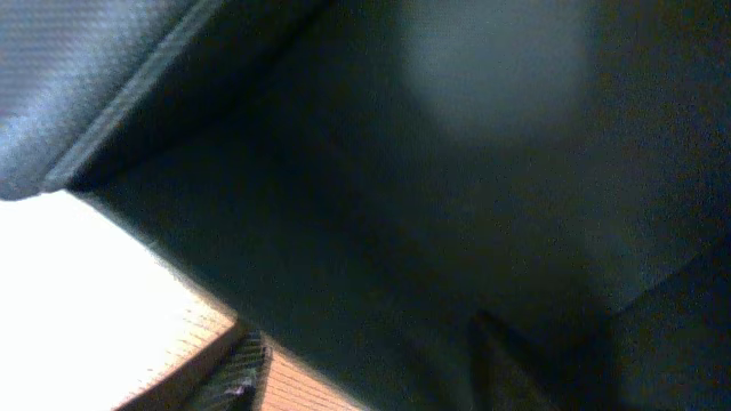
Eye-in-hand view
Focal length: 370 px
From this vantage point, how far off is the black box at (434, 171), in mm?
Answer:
~134mm
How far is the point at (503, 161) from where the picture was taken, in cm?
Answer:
~13.6cm
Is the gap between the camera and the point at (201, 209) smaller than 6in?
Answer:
yes
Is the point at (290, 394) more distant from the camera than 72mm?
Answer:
yes
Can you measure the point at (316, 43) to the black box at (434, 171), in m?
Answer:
~0.059m
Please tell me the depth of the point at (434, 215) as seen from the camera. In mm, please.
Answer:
~139mm
